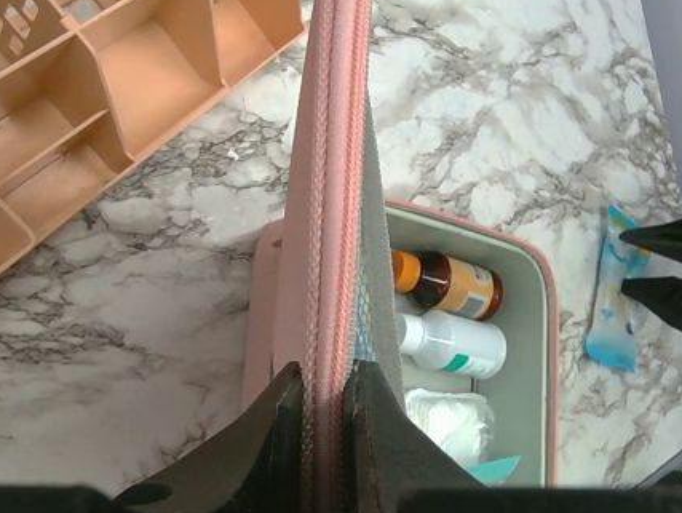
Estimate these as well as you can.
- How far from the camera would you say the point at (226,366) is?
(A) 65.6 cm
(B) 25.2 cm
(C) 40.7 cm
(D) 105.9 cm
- (C) 40.7 cm
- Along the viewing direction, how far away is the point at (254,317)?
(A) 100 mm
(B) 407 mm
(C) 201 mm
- (B) 407 mm
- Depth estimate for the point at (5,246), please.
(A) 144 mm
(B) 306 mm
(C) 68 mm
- (B) 306 mm
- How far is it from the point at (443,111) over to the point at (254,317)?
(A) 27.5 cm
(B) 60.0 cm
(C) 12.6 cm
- (A) 27.5 cm
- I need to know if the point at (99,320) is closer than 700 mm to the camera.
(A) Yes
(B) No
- (A) Yes
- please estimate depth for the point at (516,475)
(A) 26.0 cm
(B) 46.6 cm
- (B) 46.6 cm
